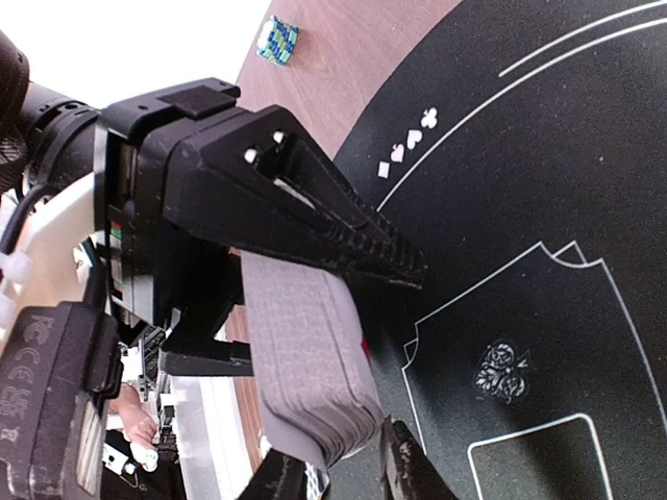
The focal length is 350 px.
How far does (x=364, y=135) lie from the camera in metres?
0.17

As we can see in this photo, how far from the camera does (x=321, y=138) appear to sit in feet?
0.70

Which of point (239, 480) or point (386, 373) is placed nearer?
point (386, 373)

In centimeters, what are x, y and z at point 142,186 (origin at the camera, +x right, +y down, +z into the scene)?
(-5.0, -1.5, 7.9)

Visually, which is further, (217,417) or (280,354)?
(217,417)

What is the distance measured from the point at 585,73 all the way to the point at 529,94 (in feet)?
0.07

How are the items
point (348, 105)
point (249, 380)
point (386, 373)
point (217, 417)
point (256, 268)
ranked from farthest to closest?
point (217, 417)
point (249, 380)
point (348, 105)
point (386, 373)
point (256, 268)

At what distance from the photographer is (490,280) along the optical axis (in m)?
0.11

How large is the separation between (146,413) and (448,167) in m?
1.16

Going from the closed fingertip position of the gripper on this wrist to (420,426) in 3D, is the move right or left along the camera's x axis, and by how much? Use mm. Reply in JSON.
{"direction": "right", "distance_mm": 30}

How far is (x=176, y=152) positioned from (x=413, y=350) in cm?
10.7

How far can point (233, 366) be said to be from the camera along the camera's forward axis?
4.90 inches

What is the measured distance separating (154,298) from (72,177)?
52mm

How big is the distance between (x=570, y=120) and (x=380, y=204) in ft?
0.29

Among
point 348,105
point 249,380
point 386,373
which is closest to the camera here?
point 386,373

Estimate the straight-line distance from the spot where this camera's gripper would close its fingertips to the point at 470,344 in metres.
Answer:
0.05

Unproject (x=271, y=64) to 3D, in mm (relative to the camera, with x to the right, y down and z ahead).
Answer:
(-68, -186, 322)

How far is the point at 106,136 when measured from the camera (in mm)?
75

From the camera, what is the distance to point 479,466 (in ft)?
0.32

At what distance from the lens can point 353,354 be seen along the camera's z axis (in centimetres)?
7.7

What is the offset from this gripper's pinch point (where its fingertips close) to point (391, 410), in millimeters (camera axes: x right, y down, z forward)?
(20, 14, 45)

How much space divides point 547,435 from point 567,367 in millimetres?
22

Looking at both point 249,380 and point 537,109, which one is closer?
point 537,109

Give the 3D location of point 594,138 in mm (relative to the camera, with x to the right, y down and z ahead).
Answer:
(71, -30, 77)

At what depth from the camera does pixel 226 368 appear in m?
0.12

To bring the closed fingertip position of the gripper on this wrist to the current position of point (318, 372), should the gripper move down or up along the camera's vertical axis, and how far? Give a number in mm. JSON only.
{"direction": "up", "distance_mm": 28}

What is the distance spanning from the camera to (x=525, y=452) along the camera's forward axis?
8.4 centimetres
